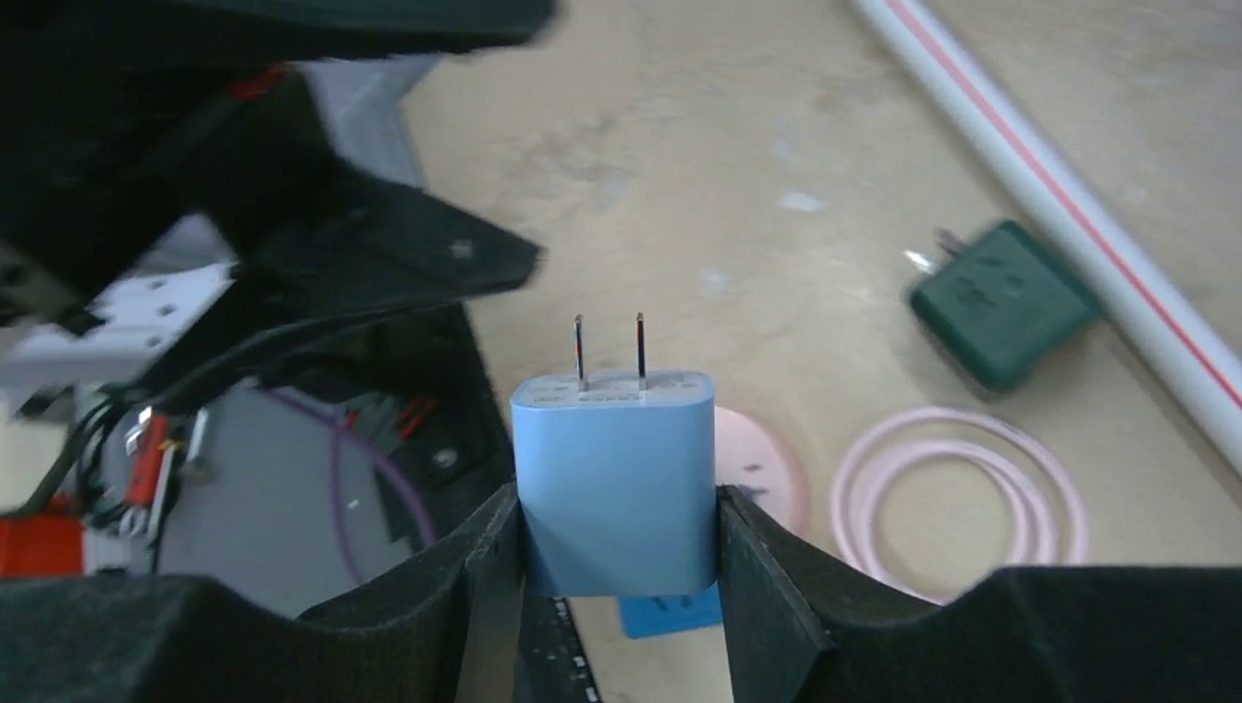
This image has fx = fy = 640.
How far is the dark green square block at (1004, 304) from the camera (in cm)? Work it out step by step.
Actual span ≈ 5.4 cm
Opposite edges: (958, 251), (1045, 352)
Span in pixels = √((1045 - 958)² + (352 - 251)²) = 133 px
Distance = focal length × actual span / span in pixels = 640 × 5.4 / 133 = 26.0 cm
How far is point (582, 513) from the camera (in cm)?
12.6
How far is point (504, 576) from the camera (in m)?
0.091
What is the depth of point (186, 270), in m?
0.371
